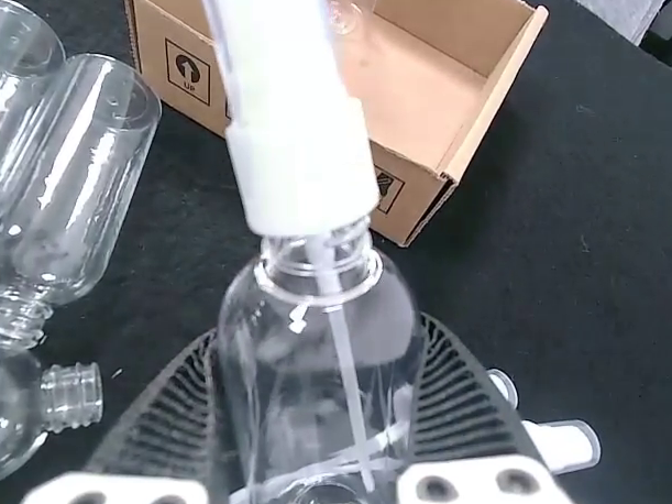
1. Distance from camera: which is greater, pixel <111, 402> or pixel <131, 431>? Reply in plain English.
Pixel <111, 402> is deeper.
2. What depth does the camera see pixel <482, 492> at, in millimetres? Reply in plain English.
Roughly 74 mm.
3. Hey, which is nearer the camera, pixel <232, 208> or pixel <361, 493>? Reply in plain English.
Pixel <361, 493>.
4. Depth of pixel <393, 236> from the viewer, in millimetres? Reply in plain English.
The camera is 227 mm from pixel <393, 236>.
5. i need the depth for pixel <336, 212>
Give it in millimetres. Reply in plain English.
It's roughly 86 mm from the lens.
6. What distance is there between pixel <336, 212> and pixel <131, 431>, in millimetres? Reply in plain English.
approx 53 mm
